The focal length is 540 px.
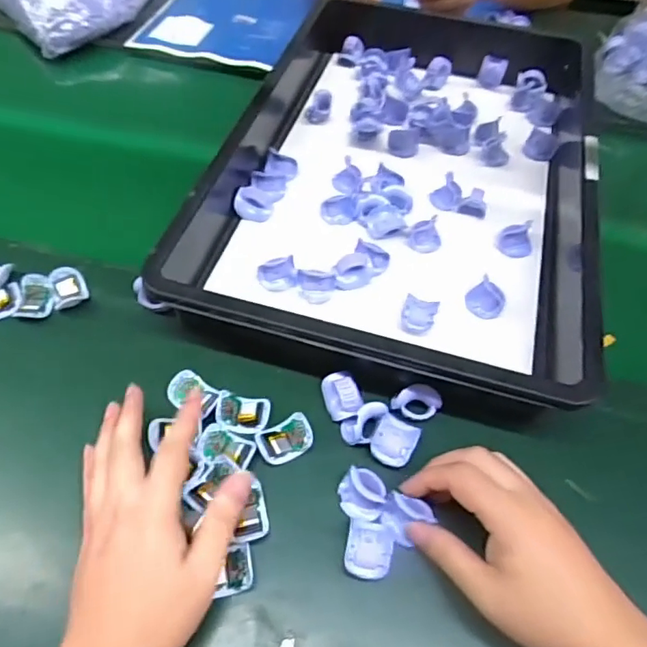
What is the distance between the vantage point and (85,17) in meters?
0.758

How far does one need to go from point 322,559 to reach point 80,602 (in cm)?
16.5

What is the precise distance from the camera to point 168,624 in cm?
31.7

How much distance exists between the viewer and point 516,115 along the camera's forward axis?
71.8 cm

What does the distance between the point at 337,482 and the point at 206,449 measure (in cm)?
10.5

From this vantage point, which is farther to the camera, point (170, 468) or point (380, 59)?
point (380, 59)

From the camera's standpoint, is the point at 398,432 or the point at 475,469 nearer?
the point at 475,469

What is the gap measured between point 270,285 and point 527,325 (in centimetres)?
24.7

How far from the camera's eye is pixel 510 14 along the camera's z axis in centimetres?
84.5

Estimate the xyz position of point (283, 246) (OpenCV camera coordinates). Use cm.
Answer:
(-4.3, -8.1, 56.4)

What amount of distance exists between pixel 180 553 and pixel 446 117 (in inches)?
21.63

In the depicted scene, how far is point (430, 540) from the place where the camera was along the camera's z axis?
0.375 metres

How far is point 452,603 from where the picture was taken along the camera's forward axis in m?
0.380

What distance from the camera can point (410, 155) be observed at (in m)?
0.642

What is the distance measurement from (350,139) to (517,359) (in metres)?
0.336

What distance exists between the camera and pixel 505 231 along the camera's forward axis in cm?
56.3

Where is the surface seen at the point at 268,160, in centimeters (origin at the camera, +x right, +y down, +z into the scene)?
(-6.4, -19.0, 61.5)

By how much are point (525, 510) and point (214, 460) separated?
22.5 cm

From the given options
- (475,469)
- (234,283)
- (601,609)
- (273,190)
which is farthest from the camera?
(273,190)

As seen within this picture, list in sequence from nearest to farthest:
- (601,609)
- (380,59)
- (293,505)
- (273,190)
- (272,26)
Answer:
(601,609)
(293,505)
(273,190)
(380,59)
(272,26)

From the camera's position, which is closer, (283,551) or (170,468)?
(170,468)

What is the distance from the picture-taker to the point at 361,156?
64.5 centimetres

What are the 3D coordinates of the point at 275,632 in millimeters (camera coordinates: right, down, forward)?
(-32, 206, 363)
